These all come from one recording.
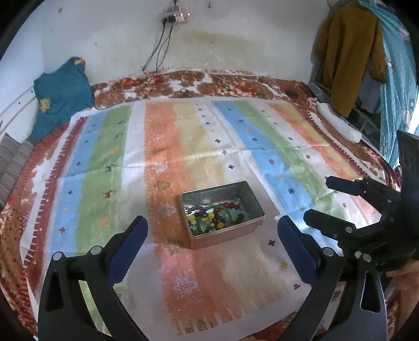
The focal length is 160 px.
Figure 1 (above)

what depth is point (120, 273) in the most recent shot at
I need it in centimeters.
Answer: 6.5
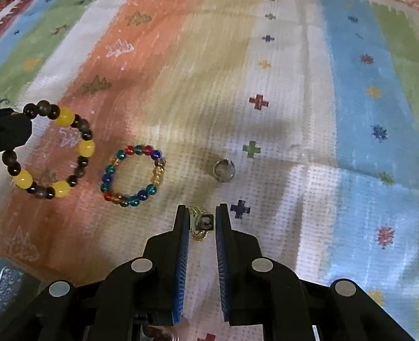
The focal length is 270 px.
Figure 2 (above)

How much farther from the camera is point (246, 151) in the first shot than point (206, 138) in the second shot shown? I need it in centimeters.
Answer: 24.0
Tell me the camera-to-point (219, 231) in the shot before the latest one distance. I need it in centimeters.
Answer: 25.0
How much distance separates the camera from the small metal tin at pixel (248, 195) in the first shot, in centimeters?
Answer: 32.5
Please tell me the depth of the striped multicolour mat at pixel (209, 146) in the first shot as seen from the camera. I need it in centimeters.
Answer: 48.8
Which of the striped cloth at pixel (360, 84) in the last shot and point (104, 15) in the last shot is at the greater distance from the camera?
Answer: point (104, 15) in the last shot
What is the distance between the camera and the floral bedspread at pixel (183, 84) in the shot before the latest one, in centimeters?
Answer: 81.1
